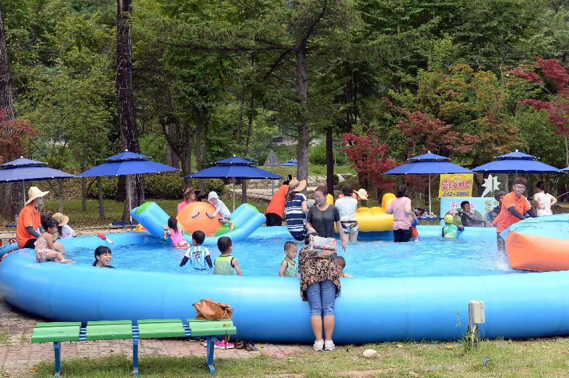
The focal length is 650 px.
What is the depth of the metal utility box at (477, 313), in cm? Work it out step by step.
Opposite edges: (476, 299), (477, 324)
True size ≈ 25.1 cm
Size in pixels = √((477 - 476)² + (324 - 299)²) = 25 px
Depth = focal length × true size / size in pixels = 650 × 25.1 / 25 = 652.6 cm
